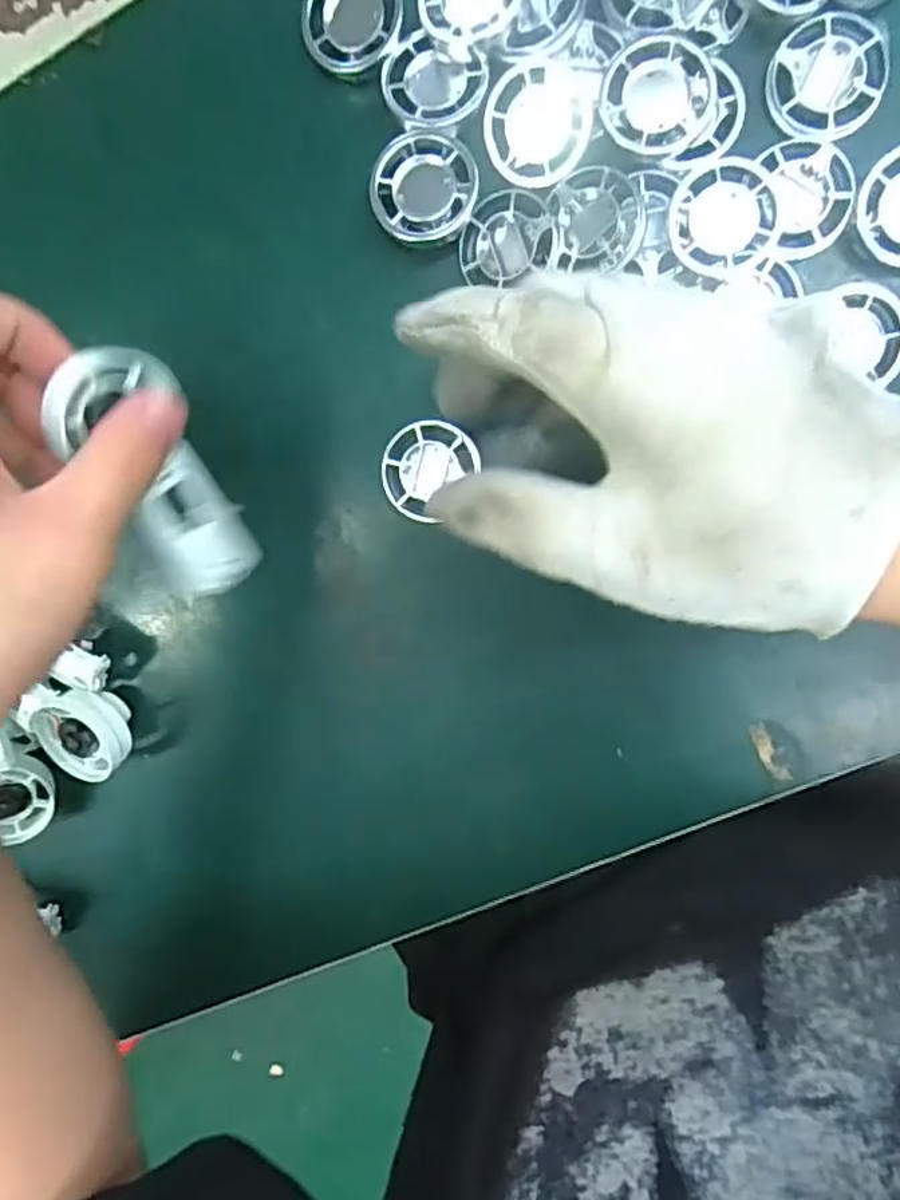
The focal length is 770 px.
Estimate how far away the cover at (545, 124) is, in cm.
27.8
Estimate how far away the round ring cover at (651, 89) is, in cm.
26.9
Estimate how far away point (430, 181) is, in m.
0.279
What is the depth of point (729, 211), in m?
0.271
